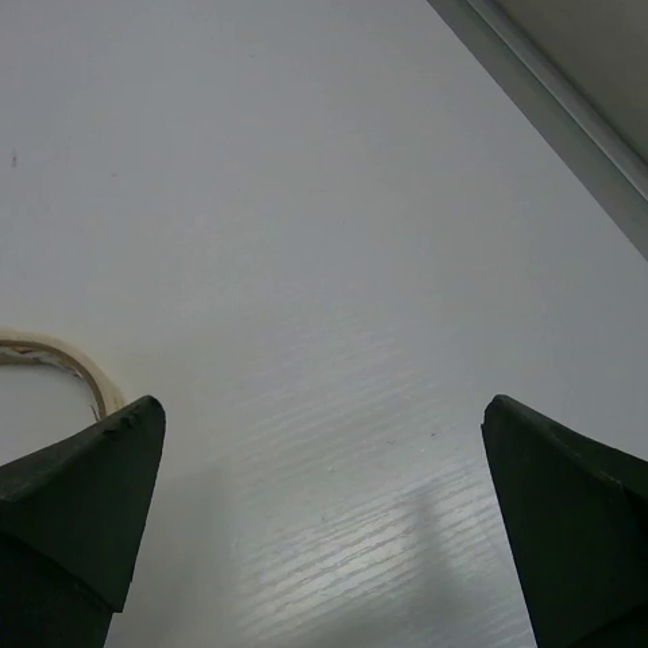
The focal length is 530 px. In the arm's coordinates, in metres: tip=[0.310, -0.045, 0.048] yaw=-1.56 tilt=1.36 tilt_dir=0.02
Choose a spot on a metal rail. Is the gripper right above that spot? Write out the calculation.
Metal rail: pixel (621, 176)
Spot straight below the gripper: (330, 468)
Gap right in the picture: about 0.164 m
Gap up in the picture: about 0.166 m
Picture right, in the arm's axes = (cos(yaw), sin(yaw)) = (cos(-1.56), sin(-1.56)) = (0.011, -1.000)
Picture up, in the arm's axes = (-sin(yaw), cos(yaw)) = (1.000, 0.011)
Move = gap right * picture right + gap up * picture up = 0.164 * (0.011, -1.000) + 0.166 * (1.000, 0.011) = (0.168, -0.162) m
Goal = tip + move = (0.310, -0.045) + (0.168, -0.162) = (0.478, -0.207) m
Distance to move = sqrt(0.168^2 + (-0.162)^2) = 0.233 m
Lined up (within 0.02 m)? 0.233 >= 0.02, so no
